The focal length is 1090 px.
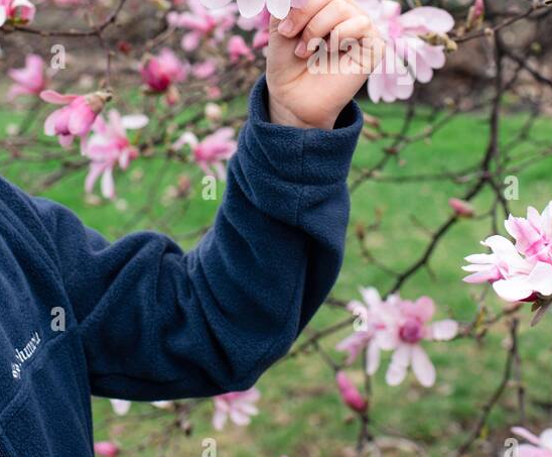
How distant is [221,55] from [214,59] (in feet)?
0.22

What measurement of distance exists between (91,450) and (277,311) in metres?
0.29

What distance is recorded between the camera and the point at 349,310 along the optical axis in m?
1.97

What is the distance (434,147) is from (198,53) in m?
2.65

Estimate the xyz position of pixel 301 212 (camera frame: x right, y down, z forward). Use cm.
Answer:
(3, -2, 123)

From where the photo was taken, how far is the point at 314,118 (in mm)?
1200

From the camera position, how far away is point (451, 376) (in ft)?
12.0

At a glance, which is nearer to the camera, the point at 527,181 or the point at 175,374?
the point at 175,374

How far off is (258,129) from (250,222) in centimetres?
12

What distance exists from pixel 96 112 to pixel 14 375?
44 cm

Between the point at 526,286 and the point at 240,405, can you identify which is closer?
the point at 526,286

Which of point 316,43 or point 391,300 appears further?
point 391,300

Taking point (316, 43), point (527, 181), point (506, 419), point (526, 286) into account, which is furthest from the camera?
point (527, 181)

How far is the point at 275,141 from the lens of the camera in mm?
1195

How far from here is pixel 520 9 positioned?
2243 mm

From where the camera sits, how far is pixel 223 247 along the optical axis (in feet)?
4.28

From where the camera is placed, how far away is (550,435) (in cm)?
163

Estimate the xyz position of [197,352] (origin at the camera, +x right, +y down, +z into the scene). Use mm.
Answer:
(-94, 150, 1370)

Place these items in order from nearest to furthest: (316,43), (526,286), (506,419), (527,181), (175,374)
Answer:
1. (526,286)
2. (316,43)
3. (175,374)
4. (506,419)
5. (527,181)

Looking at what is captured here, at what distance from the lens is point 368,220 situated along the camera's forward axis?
4744 millimetres

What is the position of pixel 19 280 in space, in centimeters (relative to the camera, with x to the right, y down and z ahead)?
(-31, 6, 136)

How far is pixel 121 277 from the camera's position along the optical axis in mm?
1398

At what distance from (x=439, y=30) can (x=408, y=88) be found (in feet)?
0.31
